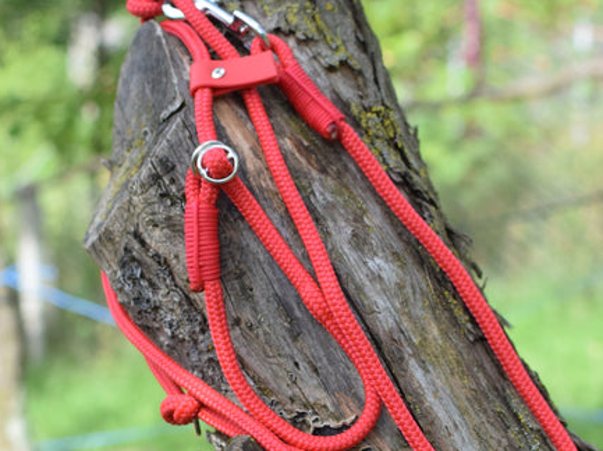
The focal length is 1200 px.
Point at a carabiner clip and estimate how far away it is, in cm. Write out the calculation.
Location: (220, 16)
Edge pixels: (166, 2), (265, 31)
Span in the image = √((265 - 166)² + (31 - 2)²) = 103 px
True span ≈ 6.0 cm
Depth = focal length × true span / span in the image = 1200 × 6.0 / 103 = 69.9 cm
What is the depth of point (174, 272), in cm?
67.7
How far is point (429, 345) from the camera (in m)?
0.677
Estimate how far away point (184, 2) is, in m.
0.697
